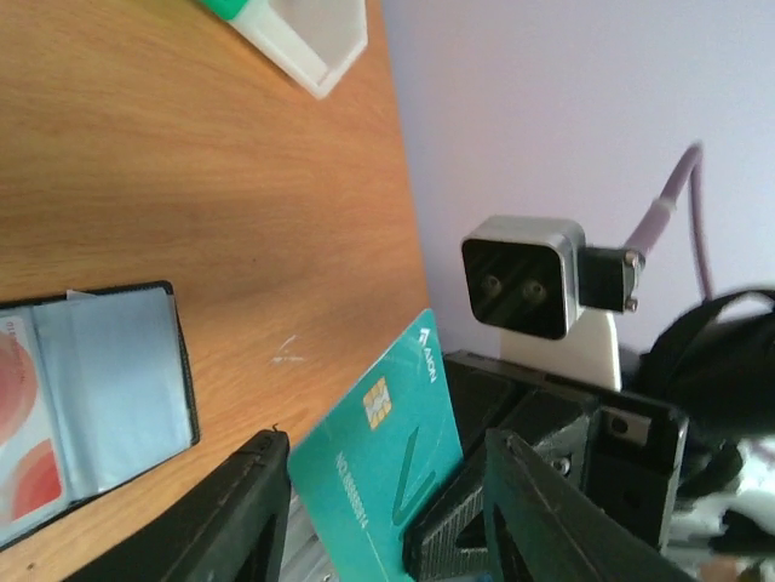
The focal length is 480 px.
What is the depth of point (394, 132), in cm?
68.5
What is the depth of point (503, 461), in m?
0.086
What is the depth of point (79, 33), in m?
0.260
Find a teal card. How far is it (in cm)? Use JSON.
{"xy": [365, 472], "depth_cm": 11.5}
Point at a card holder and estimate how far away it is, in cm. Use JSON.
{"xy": [112, 411], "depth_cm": 23.9}
